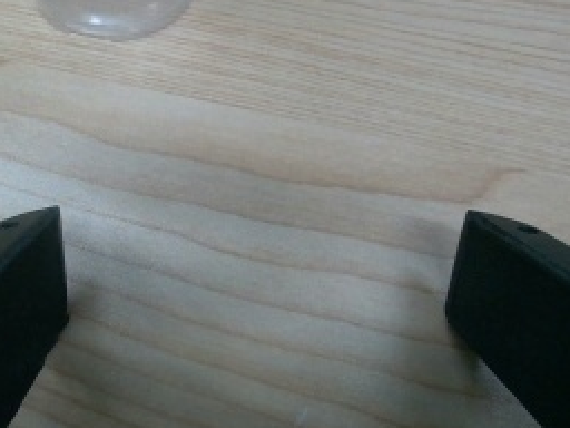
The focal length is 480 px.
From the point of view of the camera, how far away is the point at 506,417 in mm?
101

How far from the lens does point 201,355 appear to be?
9.6cm

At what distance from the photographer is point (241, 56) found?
134 mm

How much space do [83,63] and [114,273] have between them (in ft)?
0.205

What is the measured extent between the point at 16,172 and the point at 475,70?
0.410 ft

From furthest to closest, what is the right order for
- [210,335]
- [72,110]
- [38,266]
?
[72,110] → [210,335] → [38,266]

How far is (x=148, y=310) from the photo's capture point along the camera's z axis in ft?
0.322

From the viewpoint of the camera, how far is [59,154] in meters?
0.111

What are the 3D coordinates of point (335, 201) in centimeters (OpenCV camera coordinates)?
(1.1, -0.3, 11.7)

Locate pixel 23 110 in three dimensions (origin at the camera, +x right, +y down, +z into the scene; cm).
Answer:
(-6.7, -2.7, 11.6)

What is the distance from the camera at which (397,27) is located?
0.484 feet

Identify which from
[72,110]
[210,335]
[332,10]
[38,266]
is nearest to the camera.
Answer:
[38,266]

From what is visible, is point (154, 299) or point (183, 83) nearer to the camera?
point (154, 299)

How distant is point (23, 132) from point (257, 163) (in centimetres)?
5.9

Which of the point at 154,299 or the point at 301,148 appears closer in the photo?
the point at 154,299

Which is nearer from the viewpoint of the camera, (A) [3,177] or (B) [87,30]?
(A) [3,177]

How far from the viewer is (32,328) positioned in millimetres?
70

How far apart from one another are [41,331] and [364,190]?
0.256 feet

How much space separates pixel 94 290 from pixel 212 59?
72mm

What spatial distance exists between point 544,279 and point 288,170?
0.060 meters

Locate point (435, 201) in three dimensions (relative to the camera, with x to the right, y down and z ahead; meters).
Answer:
(0.035, -0.003, 0.121)

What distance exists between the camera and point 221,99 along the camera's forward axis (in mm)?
126

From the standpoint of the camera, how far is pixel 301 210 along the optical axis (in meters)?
0.115
